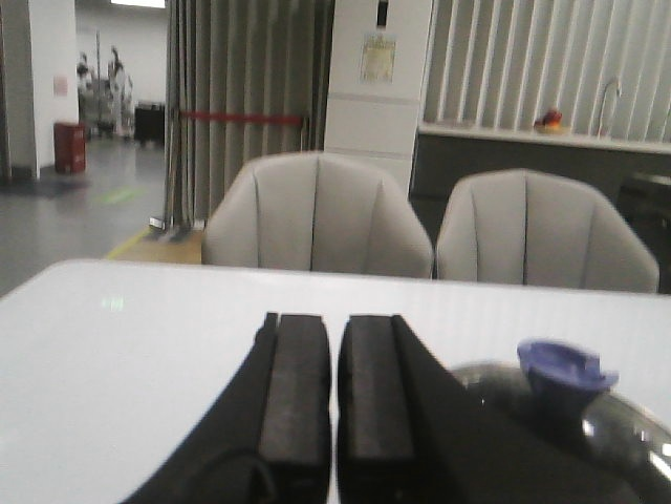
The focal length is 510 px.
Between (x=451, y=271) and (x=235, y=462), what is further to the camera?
(x=451, y=271)

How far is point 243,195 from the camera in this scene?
1.088m

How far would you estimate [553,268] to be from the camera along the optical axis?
1.181m

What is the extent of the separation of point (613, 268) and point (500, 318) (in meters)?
0.510

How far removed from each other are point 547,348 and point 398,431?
30.6cm

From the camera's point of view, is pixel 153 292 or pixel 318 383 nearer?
pixel 318 383

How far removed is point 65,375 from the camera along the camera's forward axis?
20.36 inches

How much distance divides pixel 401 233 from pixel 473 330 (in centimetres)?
41.2

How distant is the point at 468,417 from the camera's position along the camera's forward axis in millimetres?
79

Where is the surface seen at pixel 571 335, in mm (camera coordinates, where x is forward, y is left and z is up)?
(719, -327, -148)

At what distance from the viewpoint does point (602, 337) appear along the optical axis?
72.4 cm

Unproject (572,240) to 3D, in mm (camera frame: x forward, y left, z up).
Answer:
(1171, -536, -28)

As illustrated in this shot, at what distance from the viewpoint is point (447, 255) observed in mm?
1081

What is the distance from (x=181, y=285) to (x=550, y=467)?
757 mm

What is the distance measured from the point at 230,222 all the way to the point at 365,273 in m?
0.316

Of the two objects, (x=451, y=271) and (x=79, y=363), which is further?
(x=451, y=271)

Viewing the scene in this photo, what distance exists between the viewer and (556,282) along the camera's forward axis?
3.867ft

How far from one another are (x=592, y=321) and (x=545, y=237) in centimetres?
43.9

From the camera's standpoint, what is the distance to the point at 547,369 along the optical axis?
0.319 metres

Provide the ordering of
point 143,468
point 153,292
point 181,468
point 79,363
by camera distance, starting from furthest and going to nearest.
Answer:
point 153,292
point 79,363
point 143,468
point 181,468

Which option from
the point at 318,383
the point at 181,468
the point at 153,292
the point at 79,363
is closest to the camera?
the point at 181,468

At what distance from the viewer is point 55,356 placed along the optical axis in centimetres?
55.1

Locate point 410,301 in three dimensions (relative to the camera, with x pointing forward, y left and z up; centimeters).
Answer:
(79.3, -11.4, -11.3)
